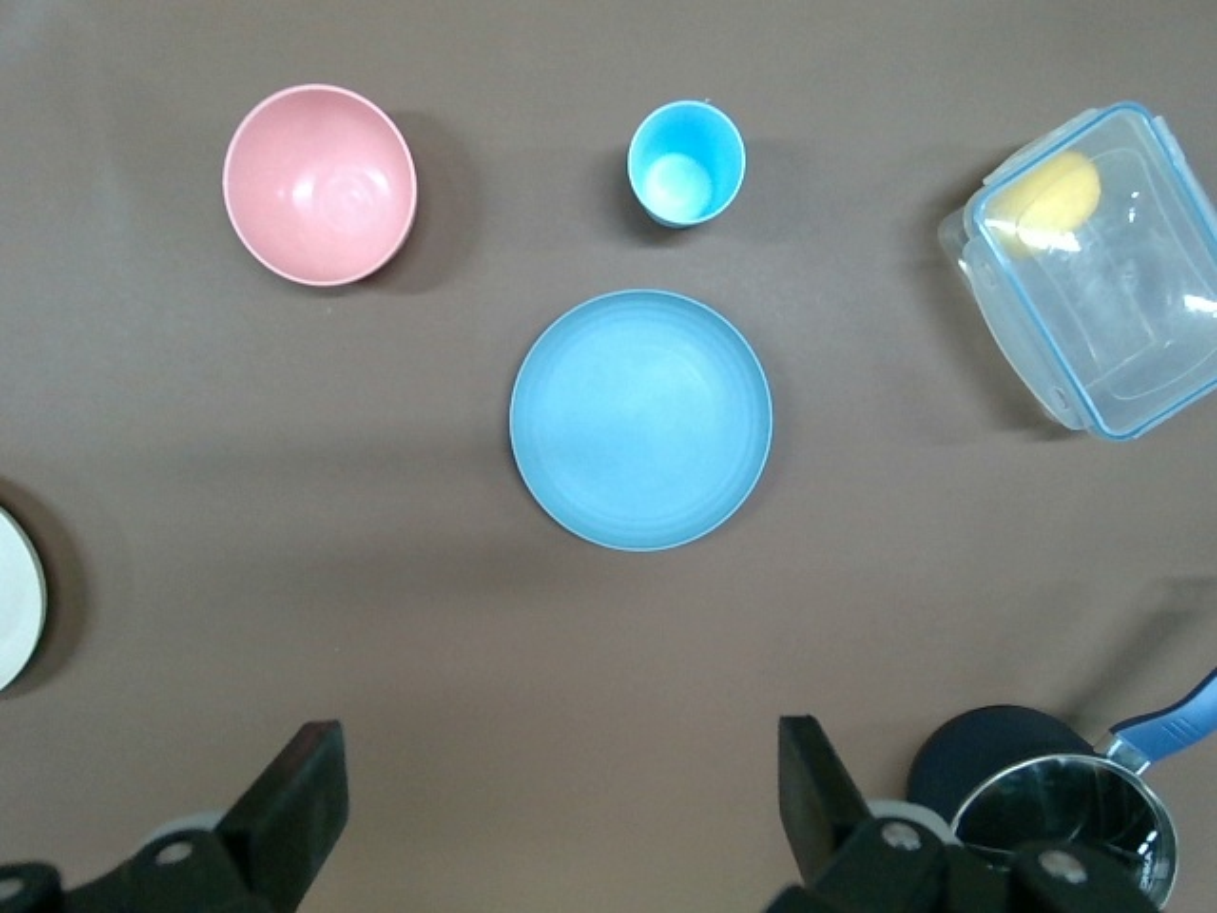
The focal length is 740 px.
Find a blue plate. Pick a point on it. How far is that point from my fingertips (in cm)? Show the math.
Where the fingertips would meet: pixel (564, 727), depth: about 16.4 cm
Blue plate: pixel (643, 419), depth: about 58.2 cm
Forward = object depth - fingertip depth = 58.2 - 16.4 = 41.8 cm
Right of the fingertips: about 3.5 cm
Down from the fingertips: about -9.1 cm
Straight-line distance = sqrt(forward^2 + right^2 + down^2) = sqrt(41.8^2 + 3.5^2 + (-9.1)^2) = 42.9 cm
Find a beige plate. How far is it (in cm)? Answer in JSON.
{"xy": [12, 600], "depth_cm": 58.0}
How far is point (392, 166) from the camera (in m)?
0.535
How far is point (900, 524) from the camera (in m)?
0.592
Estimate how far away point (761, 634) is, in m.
0.605
